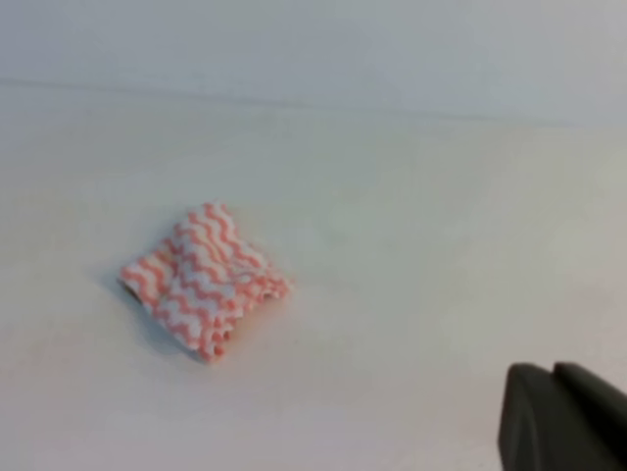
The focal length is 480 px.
In this image, the depth of the spot at pixel <86, 58> is roughly 23.8 in.
The spot at pixel <378, 263> sits 16.3 in from the camera.
Measured point to point, the spot at pixel <86, 58> and the spot at pixel <247, 177> are 11.2 in apart.
In this image, the depth of the spot at pixel <247, 177> is roughly 19.7 in.
As the crow flies, the spot at pixel <409, 273> to the spot at pixel <580, 296> is 5.2 in.
distance from the spot at pixel <326, 180> to the spot at pixel <378, 263> is roughly 4.8 in
